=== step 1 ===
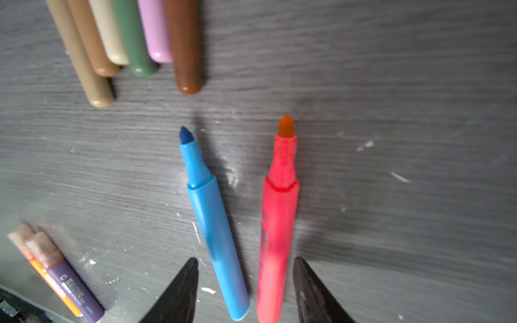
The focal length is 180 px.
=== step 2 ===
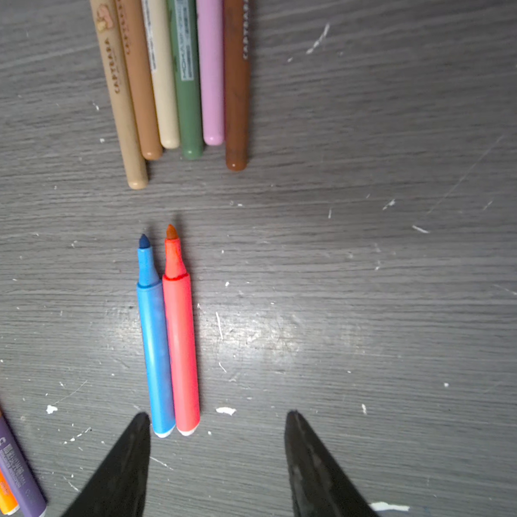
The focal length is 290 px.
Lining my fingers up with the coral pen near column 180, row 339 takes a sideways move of 0.02 m left.
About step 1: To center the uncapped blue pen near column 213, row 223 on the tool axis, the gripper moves 0.02 m left and 0.02 m up.
